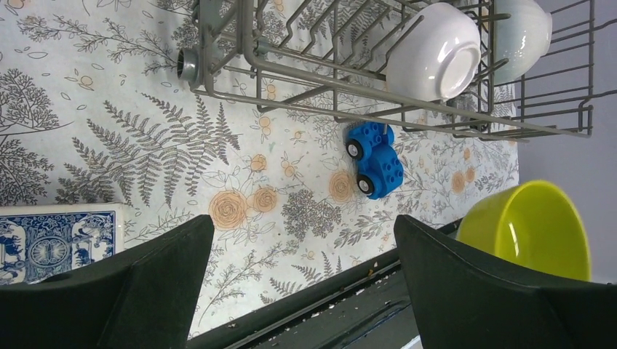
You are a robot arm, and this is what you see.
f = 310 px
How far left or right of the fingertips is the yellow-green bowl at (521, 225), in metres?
Right: 0.180 m
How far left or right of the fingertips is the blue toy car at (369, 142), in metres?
Right: 0.073 m
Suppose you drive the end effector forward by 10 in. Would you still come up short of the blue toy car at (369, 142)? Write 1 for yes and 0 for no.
0
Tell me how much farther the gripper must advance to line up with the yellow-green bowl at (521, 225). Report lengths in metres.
0.056 m
